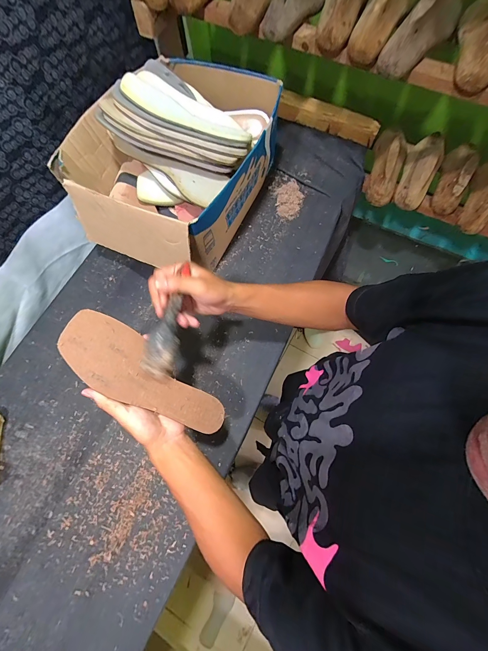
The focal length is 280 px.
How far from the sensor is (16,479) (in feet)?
1.63

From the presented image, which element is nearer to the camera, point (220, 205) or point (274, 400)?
point (220, 205)

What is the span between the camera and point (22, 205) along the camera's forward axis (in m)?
0.65

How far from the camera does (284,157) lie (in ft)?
2.23

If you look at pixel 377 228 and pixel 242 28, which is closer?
pixel 242 28

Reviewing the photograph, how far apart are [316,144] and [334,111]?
0.11m

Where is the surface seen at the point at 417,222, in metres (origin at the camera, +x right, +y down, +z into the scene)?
(0.581, -0.345, 0.947)

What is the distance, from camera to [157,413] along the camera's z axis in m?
0.37

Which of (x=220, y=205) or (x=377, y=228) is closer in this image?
(x=220, y=205)

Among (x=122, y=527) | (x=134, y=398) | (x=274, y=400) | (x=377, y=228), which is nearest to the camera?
(x=134, y=398)

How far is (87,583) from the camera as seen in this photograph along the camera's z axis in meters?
0.44

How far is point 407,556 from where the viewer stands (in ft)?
0.65

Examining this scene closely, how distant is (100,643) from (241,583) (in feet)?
0.90

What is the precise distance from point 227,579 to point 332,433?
0.712 feet

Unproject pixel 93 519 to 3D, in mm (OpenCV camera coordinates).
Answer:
(-244, 316, 459)

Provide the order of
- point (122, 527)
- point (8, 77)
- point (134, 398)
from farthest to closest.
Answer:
point (8, 77), point (122, 527), point (134, 398)

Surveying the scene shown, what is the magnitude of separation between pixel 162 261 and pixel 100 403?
27.4cm

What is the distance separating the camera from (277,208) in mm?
644

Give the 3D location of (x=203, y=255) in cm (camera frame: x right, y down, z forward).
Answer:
(-7.3, -12.7, 51.4)

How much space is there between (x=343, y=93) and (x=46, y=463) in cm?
120.8

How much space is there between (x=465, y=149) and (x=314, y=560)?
0.88 meters

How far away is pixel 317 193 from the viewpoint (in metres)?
0.66

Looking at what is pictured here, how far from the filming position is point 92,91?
0.66m
